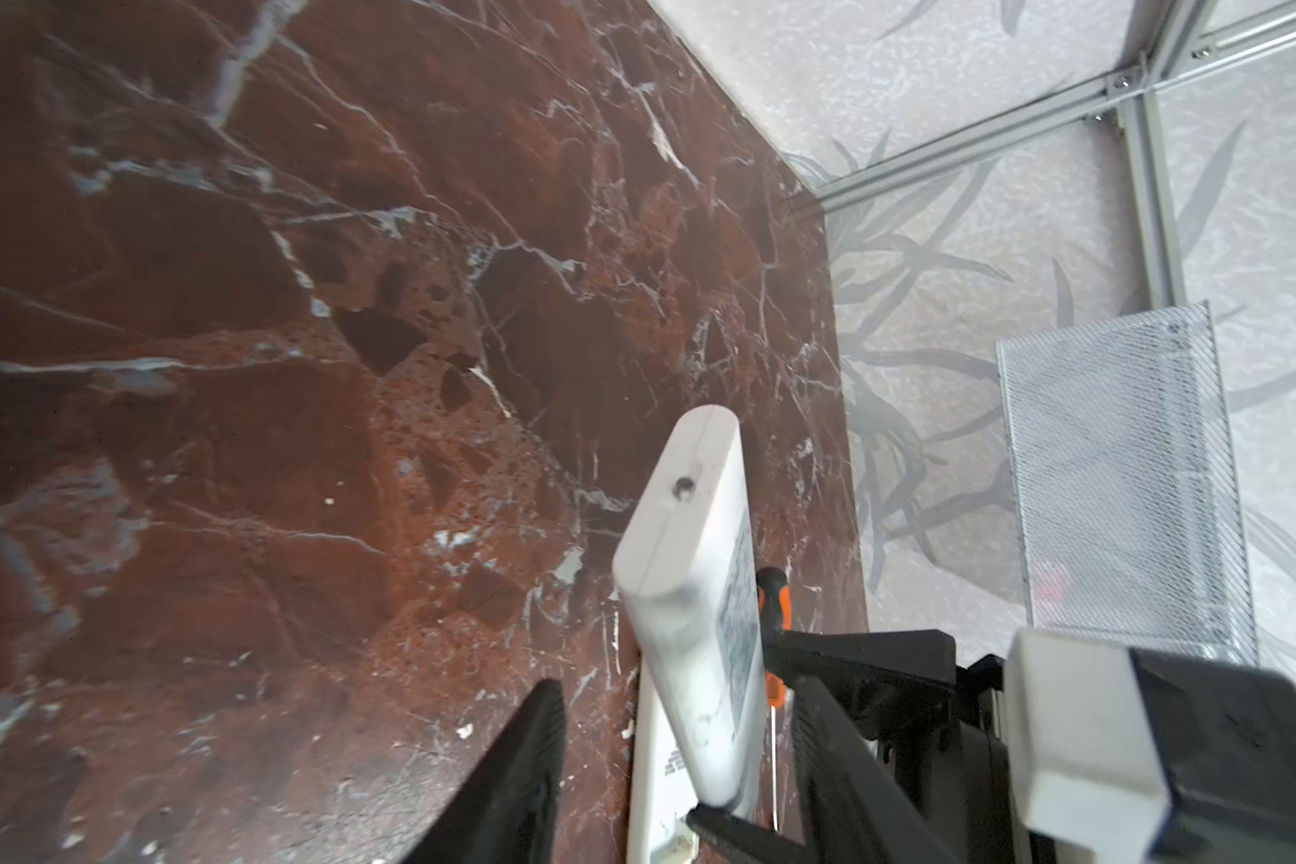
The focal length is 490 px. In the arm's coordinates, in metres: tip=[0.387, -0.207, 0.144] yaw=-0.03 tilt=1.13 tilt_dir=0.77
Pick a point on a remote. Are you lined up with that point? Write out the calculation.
Remote: at (693, 597)
Where the gripper would land, going straight down: (349, 645)
Offset right in the image: about -0.002 m
Offset up in the image: about 0.020 m
Image right, in the arm's axes = (cos(yaw), sin(yaw)) = (cos(-0.03), sin(-0.03)) = (1.000, -0.030)
Image up, in the arm's axes = (-sin(yaw), cos(yaw)) = (0.030, 1.000)
Move = offset right * image right + offset up * image up = -0.002 * (1.000, -0.030) + 0.020 * (0.030, 1.000) = (-0.001, 0.020) m
Goal = tip + move = (0.387, -0.207) + (-0.001, 0.020) = (0.386, -0.187) m
Length of the move = sqrt((-0.001)^2 + 0.020^2) = 0.02002 m
Lined up (within 0.02 m)? 0.02002 >= 0.02, so no
